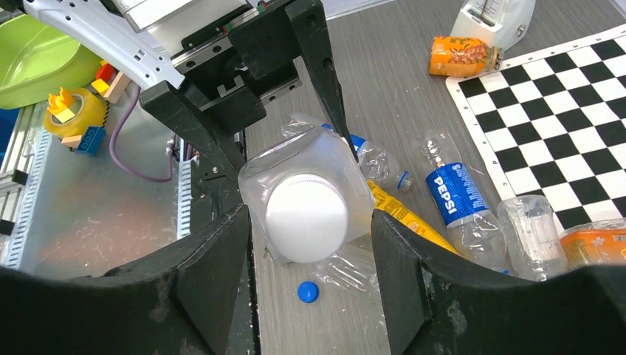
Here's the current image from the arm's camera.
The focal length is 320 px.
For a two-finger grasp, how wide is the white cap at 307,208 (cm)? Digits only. 3.8
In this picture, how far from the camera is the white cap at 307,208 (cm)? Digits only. 14.7
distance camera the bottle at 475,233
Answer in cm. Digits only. 41.2
